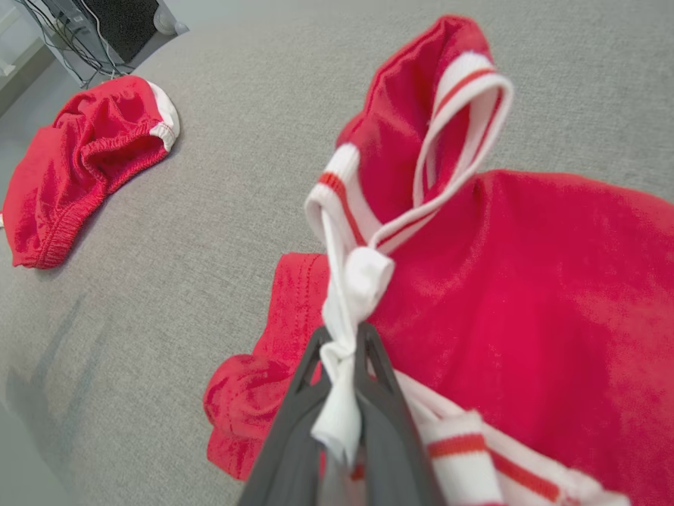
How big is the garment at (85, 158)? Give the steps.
Real span ~ 18.1 cm
Edge pixels: (7, 240), (156, 86)
Span in the image = sqrt((156 - 7)**2 + (240 - 86)**2) = 214 px
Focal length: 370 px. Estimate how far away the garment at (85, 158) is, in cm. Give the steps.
Distance from the camera = focal length * real span / span in the image = 370 * 18.1 / 214 = 31.3 cm
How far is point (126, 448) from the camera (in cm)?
19.6
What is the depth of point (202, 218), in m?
0.250
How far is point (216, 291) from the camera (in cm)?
21.7
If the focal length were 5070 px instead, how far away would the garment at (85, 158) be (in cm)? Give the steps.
Distance from the camera = focal length * real span / span in the image = 5070 * 18.1 / 214 = 428.8 cm
